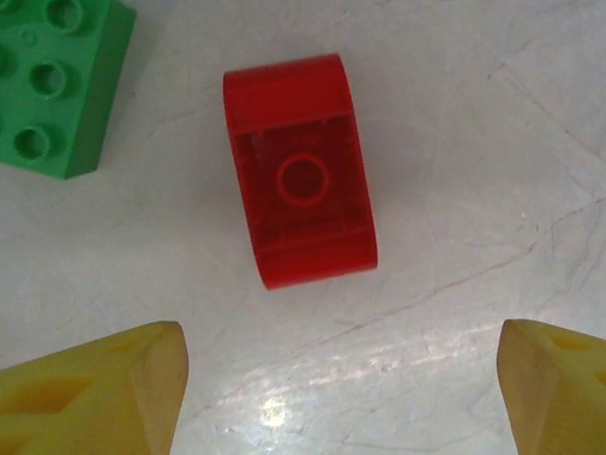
**Which direction and how far sideways to align the fingertips with the green block (millimeters)? Positive means right.**
-72

**Please give the horizontal and the vertical move that line up the jaws with the red lego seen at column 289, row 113. (Unit: millimeters) Positive means right and up.**
(-13, 33)

**Along the gripper's axis, how far is the red lego ahead of the jaws (millimeters)?**
45

**If the gripper moves 23 millimeters in the direction it points, is it still short of the green block, or not? Answer yes or no.**
yes

